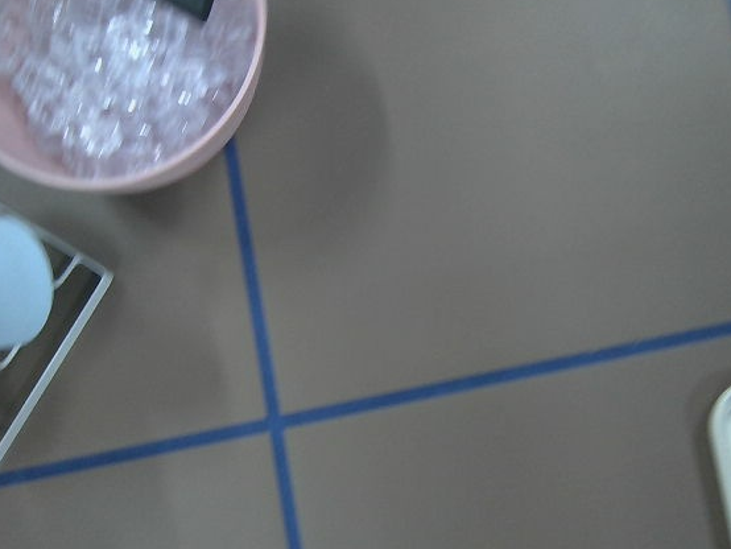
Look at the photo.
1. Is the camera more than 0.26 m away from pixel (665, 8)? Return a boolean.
True
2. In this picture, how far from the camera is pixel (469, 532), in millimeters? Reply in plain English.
Pixel (469, 532) is at a depth of 425 mm.
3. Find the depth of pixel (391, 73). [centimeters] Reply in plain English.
In this image, the depth of pixel (391, 73) is roughly 46.8 cm.
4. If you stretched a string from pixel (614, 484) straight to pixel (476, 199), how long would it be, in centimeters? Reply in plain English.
In the real scene, pixel (614, 484) and pixel (476, 199) are separated by 22.6 cm, point to point.
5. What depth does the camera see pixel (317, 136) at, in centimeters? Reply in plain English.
The z-distance from the camera to pixel (317, 136) is 46.1 cm.
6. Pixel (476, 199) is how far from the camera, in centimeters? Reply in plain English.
Seen from the camera, pixel (476, 199) lies at a depth of 45.6 cm.
